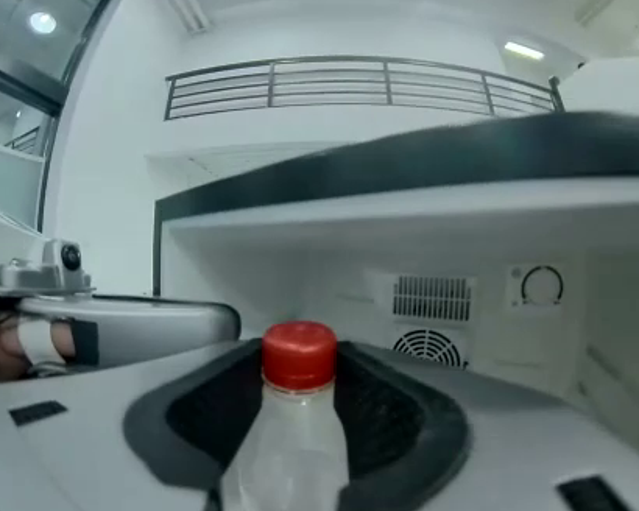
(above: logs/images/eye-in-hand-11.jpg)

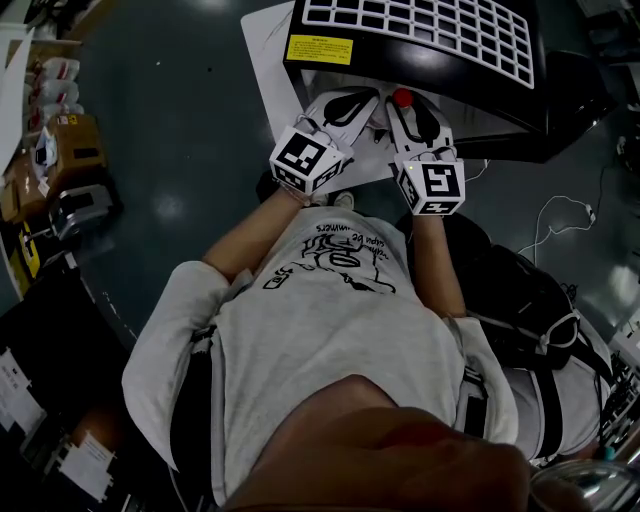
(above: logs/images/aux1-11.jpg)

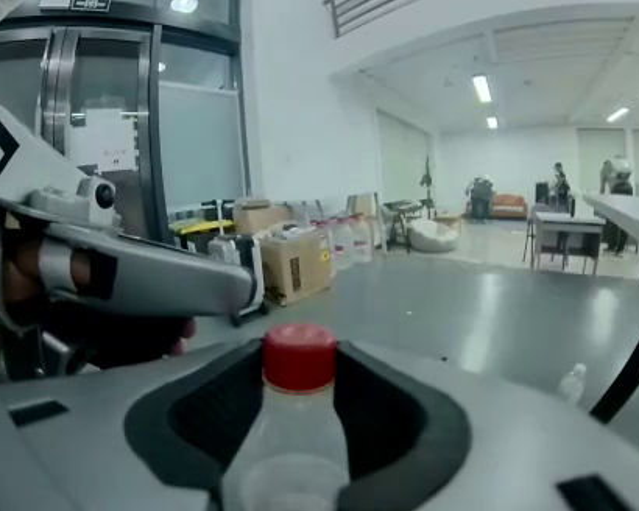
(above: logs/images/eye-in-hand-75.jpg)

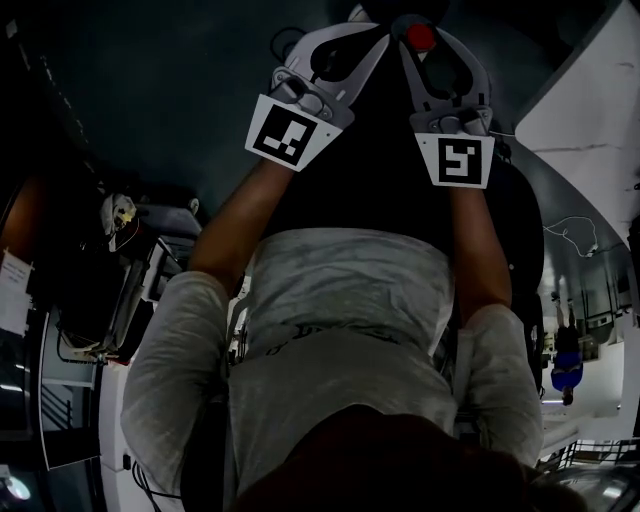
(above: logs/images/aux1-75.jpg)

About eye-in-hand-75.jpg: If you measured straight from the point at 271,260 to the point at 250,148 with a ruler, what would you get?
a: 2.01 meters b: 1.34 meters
b: 1.34 meters
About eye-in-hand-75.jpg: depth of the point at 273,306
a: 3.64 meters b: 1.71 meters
b: 1.71 meters
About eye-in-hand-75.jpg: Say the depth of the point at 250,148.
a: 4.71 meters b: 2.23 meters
b: 2.23 meters
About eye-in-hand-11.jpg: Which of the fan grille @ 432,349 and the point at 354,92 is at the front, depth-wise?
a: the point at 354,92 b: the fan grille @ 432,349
b: the fan grille @ 432,349
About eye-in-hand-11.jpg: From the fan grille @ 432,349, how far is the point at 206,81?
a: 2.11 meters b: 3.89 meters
b: 3.89 meters
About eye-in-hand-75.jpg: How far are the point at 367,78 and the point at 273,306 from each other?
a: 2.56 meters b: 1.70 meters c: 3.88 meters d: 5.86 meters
c: 3.88 meters
